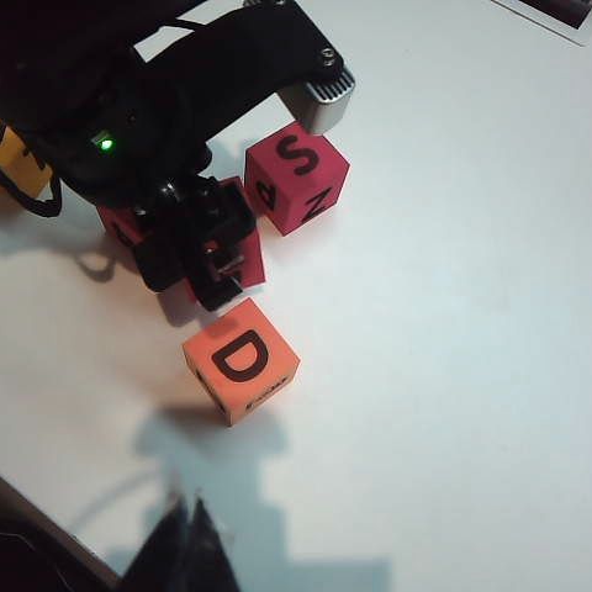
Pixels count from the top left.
Hey, is the hand aimed at the orange block near column 241, row 358 to within about 5cm? -> nope
Hey, is the hand aimed at the pink-red block near column 296, row 172 to within about 3.7cm? -> nope
What depth would a depth sensor at the camera report for the orange block near column 241, row 358, in centimeters? Round it. -> about 33cm
Looking down the gripper's axis, how far ahead of the tips is the pink-red block near column 296, row 172, in centimeters? Round it. -> about 30cm
i need the depth for the yellow-orange block near column 0, row 142
[centimeters] Round it. -> about 38cm
Tell me which way, left or right, the TCP should go for the yellow-orange block near column 0, row 142. -> left
